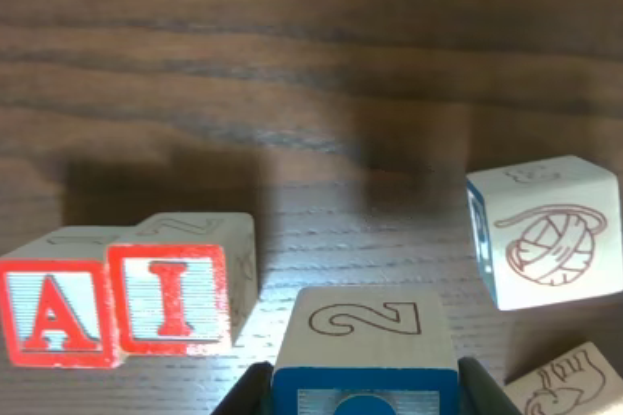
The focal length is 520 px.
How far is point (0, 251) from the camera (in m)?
0.160
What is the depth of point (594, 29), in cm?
13.7
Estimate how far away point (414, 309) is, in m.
0.102
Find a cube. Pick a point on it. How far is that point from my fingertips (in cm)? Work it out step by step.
Where the fingertips would meet: at (354, 401), depth ≈ 9.5 cm
Cube: at (366, 367), depth ≈ 8.1 cm
Forward = object depth - fingertip depth = 8.1 - 9.5 = -1.4 cm
Right of the fingertips ≈ 0.2 cm
Down from the fingertips ≈ -1.0 cm
Total distance = sqrt(forward^2 + right^2 + down^2) = sqrt((-1.4)^2 + 0.2^2 + (-1.0)^2) = 1.7 cm
